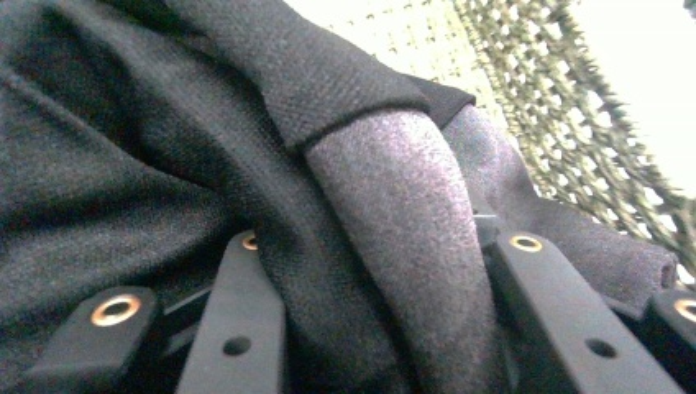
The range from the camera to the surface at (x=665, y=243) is 12.3 centimeters.
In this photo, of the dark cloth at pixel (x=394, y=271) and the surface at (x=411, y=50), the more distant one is the surface at (x=411, y=50).
